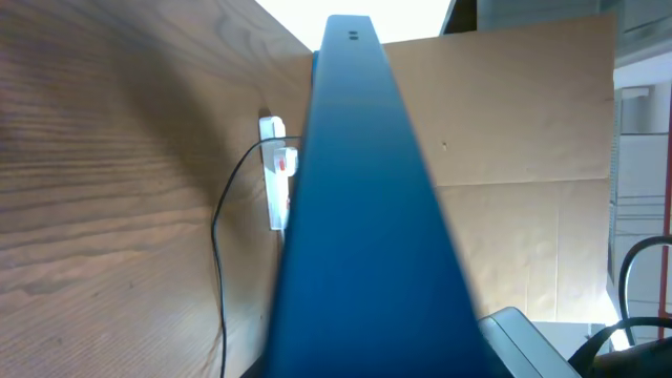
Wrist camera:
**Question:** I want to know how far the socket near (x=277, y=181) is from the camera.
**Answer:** 61.2 cm

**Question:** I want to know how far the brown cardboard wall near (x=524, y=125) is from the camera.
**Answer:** 87.2 cm

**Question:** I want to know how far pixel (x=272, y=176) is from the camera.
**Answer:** 61.0 cm

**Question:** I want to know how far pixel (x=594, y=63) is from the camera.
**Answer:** 81.0 cm

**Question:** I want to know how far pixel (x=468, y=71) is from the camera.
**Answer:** 88.5 cm

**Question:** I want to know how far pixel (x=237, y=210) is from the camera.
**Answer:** 51.4 cm

